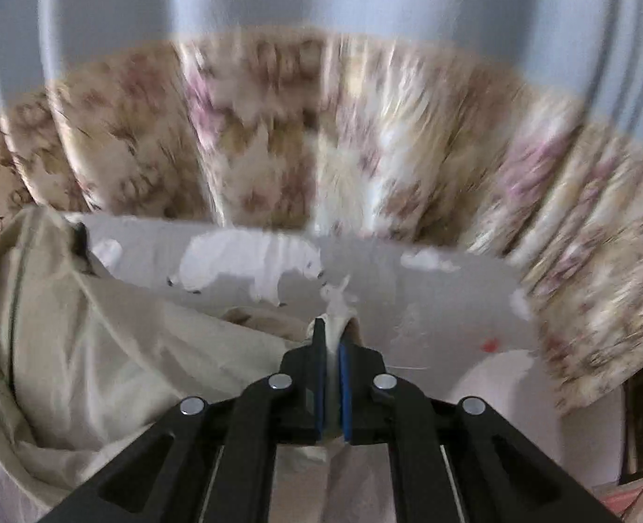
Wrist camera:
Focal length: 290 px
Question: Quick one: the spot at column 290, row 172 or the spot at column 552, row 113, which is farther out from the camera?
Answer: spot at column 290, row 172

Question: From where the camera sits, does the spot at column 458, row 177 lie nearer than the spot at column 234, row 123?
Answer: no

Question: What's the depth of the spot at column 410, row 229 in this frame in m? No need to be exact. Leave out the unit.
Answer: 0.37

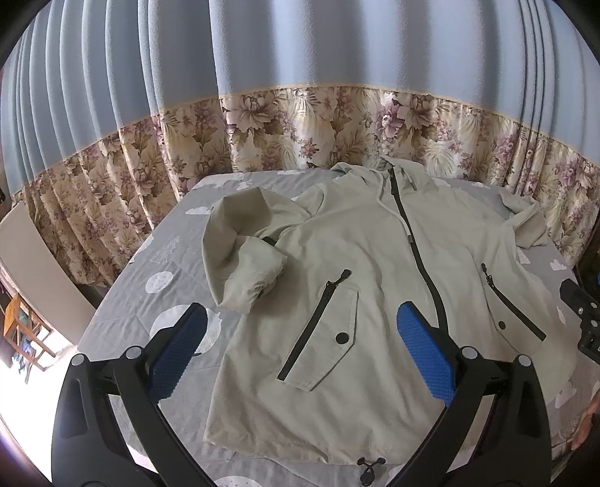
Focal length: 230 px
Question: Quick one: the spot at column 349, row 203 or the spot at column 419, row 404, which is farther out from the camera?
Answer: spot at column 349, row 203

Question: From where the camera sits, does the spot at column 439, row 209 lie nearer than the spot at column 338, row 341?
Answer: no

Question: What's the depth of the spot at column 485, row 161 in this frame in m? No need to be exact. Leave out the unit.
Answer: 0.61

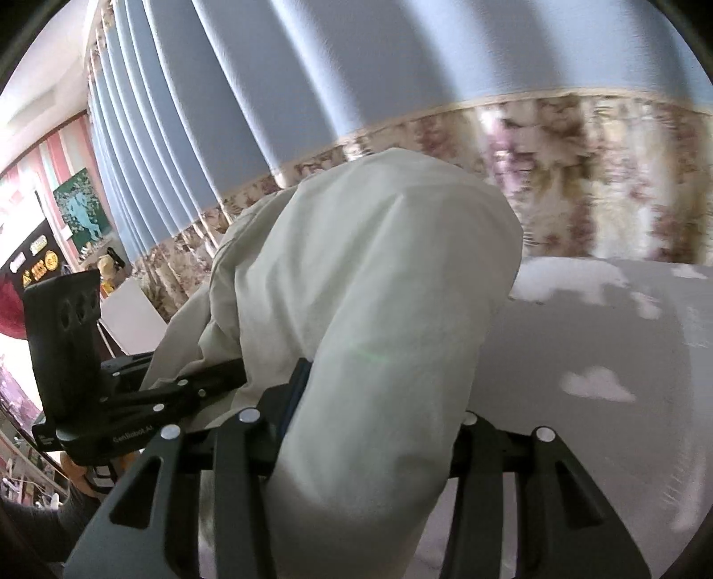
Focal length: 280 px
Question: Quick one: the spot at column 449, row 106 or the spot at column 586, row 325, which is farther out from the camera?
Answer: spot at column 449, row 106

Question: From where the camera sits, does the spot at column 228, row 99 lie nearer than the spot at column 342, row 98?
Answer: no

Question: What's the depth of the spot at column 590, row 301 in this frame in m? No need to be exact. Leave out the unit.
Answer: 0.25

